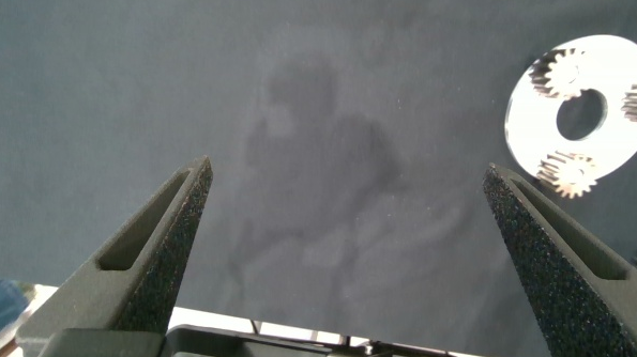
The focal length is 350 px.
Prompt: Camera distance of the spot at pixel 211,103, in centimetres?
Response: 33.0 centimetres, roughly.

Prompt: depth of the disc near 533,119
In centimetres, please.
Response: It's 33.1 centimetres away.

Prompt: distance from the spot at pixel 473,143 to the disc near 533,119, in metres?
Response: Around 0.058 metres, point to point.

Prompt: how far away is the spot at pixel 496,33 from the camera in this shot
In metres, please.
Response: That's 0.314 metres.

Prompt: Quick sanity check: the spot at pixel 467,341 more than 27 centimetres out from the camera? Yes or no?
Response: yes

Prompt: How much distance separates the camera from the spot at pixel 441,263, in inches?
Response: The camera is 15.0 inches from the spot at pixel 441,263.

